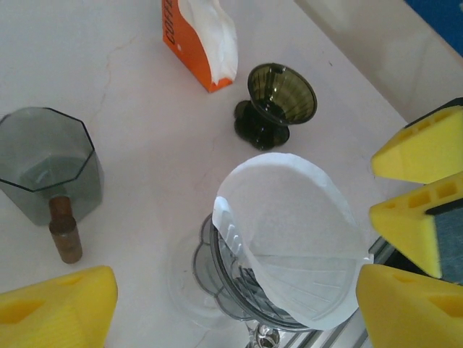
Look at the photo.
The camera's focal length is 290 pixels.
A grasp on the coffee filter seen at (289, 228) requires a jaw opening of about 109 mm.
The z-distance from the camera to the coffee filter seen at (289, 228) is 206 mm.
